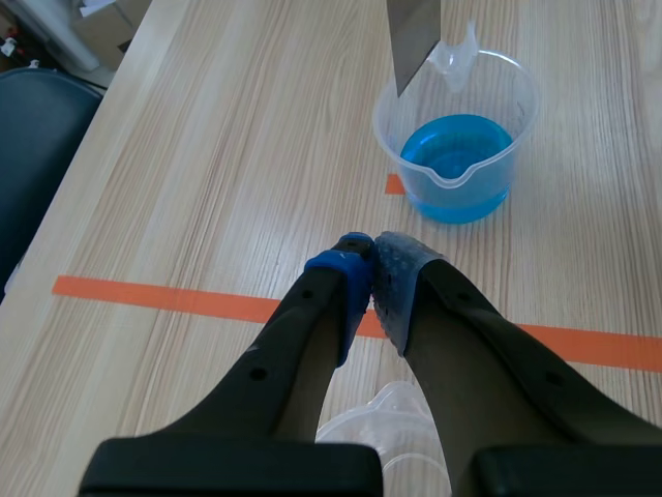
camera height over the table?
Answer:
roughly 27.5 cm
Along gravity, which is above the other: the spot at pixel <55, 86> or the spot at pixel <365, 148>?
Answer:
the spot at pixel <55, 86>
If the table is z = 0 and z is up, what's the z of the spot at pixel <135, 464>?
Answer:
roughly 23.2 cm
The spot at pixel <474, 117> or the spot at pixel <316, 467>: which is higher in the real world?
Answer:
the spot at pixel <316, 467>
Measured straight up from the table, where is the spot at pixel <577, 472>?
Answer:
roughly 21.8 cm
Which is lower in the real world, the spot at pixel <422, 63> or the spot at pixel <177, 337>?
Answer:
the spot at pixel <177, 337>
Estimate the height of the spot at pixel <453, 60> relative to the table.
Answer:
roughly 7.7 cm
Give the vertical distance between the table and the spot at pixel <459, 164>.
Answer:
roughly 1.5 cm
